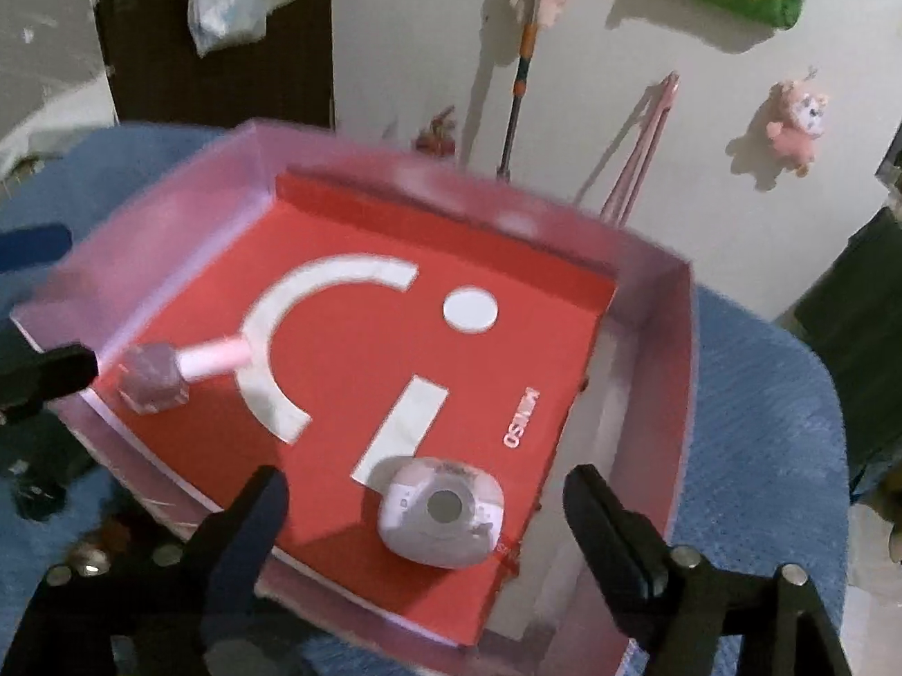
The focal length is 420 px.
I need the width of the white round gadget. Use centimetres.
4.9 centimetres

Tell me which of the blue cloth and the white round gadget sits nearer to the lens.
The white round gadget

